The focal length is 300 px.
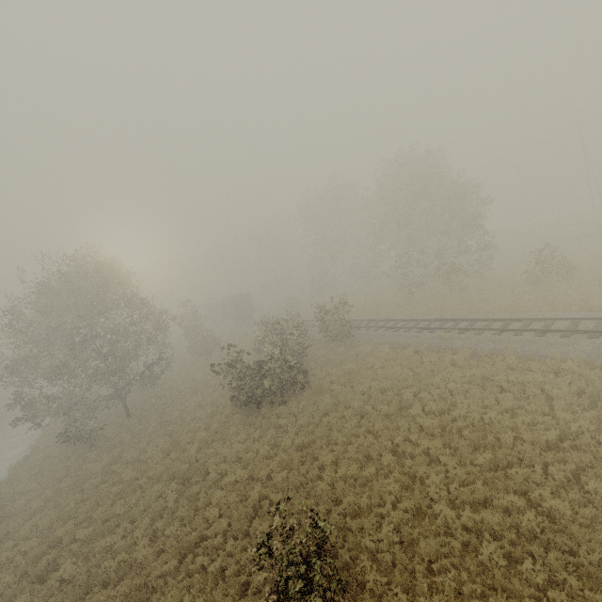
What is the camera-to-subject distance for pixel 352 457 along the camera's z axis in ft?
41.5

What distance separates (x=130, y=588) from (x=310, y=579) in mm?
7327

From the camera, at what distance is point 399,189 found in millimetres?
26953

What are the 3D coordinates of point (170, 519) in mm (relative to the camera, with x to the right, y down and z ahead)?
(-5464, 9173, 12625)

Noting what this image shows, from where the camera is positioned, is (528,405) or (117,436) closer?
(528,405)

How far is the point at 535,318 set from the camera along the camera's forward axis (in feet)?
57.3

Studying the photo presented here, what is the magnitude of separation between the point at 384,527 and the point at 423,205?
24698 millimetres

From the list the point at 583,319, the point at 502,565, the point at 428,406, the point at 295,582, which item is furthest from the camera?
the point at 583,319

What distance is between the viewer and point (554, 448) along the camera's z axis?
33.4ft

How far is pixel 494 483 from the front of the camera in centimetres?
973

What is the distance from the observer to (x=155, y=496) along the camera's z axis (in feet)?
47.8

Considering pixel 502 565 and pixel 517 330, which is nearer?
pixel 502 565

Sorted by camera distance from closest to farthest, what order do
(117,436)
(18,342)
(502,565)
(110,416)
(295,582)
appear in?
1. (295,582)
2. (502,565)
3. (18,342)
4. (117,436)
5. (110,416)

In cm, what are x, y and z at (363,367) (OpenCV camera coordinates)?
(415, 440, 1998)

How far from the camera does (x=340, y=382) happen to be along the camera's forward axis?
764 inches

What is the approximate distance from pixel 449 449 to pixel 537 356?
286 inches

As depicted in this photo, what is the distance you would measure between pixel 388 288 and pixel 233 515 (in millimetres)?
33569

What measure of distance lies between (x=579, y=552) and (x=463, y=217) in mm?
25076

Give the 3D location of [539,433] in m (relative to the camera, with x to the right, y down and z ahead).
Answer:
(8.49, 4.71, 10.72)

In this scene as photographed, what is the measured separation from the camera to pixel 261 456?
14.8 meters

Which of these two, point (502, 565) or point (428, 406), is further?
point (428, 406)
